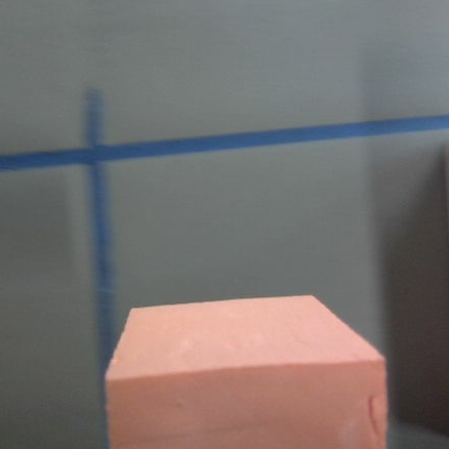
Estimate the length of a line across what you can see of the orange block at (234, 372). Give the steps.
True span ≈ 5.5 cm
Edge pixels: (107, 372), (384, 372)
Span in pixels = 384 − 107 = 277 px
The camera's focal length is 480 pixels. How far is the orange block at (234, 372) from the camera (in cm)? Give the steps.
Distance from the camera = focal length × true span ÷ span in pixels = 480 × 5.5 ÷ 277 = 9.5 cm
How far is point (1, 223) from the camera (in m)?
0.28
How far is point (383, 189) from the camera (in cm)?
32.7
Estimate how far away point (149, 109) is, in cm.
29.8
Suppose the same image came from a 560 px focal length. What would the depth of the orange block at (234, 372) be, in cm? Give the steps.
Distance from the camera = focal length × true span ÷ span in pixels = 560 × 5.5 ÷ 277 = 11.1 cm
